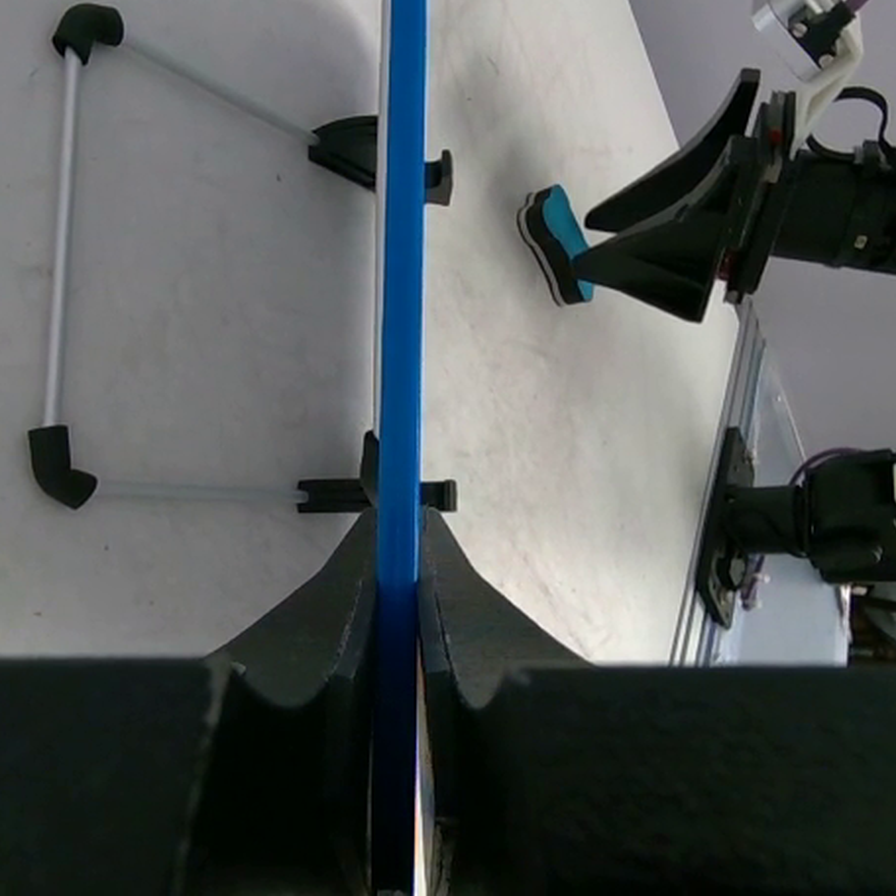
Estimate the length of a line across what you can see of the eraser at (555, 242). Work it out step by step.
True size ≈ 7.1 cm
Edge pixels: (535, 194), (580, 301)
Size in the image = sqrt((580 - 535)^2 + (301 - 194)^2) = 116 px
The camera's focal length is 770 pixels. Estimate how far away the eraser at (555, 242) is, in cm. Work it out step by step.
Depth = focal length * true size / size in the image = 770 * 7.1 / 116 = 47.1 cm
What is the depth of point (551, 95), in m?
0.514
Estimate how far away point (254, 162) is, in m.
0.301
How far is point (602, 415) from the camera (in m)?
0.532
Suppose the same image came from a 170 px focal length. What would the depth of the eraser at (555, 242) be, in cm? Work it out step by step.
Depth = focal length * true size / size in the image = 170 * 7.1 / 116 = 10.4 cm
